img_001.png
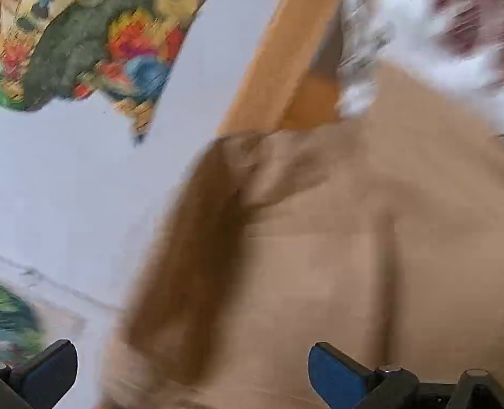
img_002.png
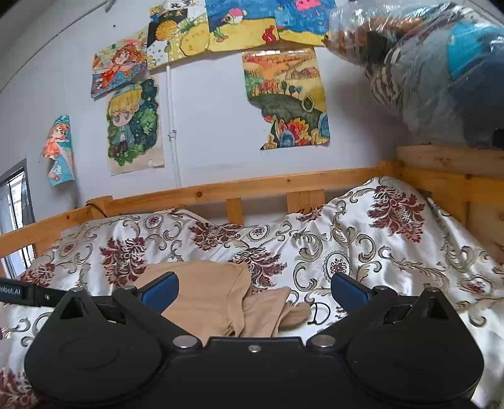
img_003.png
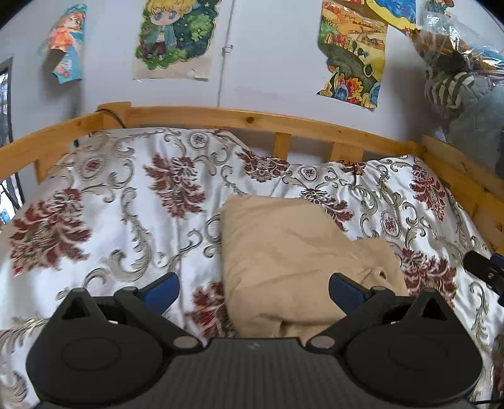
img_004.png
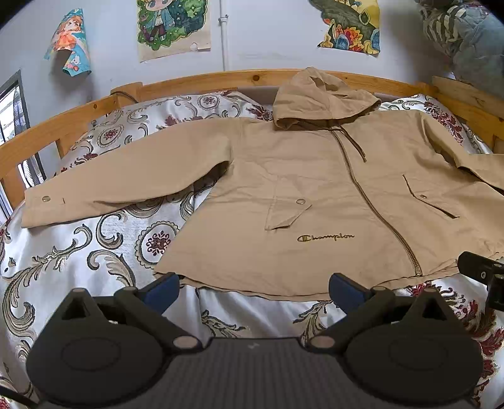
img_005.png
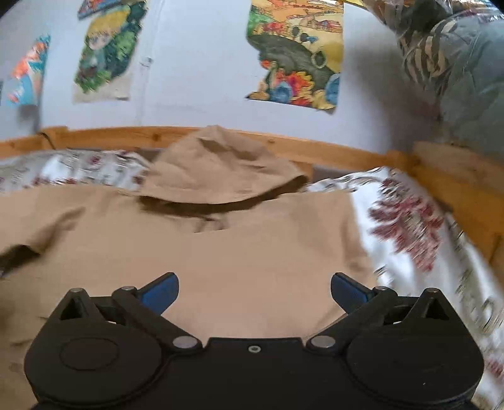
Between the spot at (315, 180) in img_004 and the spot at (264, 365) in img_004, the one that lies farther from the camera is the spot at (315, 180) in img_004.
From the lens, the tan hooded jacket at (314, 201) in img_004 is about 15 in away.
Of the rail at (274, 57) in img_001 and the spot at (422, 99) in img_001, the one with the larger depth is the rail at (274, 57) in img_001.
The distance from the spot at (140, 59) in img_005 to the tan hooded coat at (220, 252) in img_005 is 24 in.
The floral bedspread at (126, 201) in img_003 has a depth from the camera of 15 in.
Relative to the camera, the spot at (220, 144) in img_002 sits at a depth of 30 in.
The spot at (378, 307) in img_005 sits 3 in from the camera.
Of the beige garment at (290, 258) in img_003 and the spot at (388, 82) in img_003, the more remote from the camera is the spot at (388, 82) in img_003.
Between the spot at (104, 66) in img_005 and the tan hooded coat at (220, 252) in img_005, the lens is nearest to the tan hooded coat at (220, 252) in img_005.
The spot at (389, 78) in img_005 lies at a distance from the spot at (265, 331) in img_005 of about 27 in.
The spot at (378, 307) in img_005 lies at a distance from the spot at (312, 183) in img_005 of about 18 in.
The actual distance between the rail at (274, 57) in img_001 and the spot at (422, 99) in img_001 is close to 8 in.
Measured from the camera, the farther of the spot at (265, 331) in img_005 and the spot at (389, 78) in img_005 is the spot at (389, 78) in img_005.
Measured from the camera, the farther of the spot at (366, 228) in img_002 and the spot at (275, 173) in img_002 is the spot at (275, 173) in img_002.
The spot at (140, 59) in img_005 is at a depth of 20 in.
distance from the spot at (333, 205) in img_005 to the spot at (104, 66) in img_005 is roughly 30 in
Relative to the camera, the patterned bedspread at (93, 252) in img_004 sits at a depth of 9 in.
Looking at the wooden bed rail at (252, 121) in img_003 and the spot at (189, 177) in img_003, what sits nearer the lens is the spot at (189, 177) in img_003.
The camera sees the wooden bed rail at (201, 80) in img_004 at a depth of 24 in.
